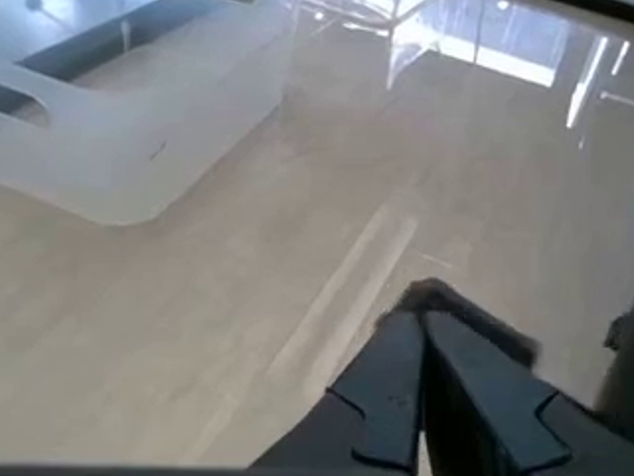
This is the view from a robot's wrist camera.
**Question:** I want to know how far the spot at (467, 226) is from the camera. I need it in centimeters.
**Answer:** 35.3

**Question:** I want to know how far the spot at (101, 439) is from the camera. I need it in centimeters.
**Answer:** 23.7

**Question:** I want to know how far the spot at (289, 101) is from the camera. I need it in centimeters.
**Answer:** 43.7

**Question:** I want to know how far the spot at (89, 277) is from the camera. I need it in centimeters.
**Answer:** 29.6

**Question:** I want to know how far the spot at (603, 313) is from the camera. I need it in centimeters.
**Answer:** 31.1

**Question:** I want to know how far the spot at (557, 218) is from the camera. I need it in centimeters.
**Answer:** 36.8

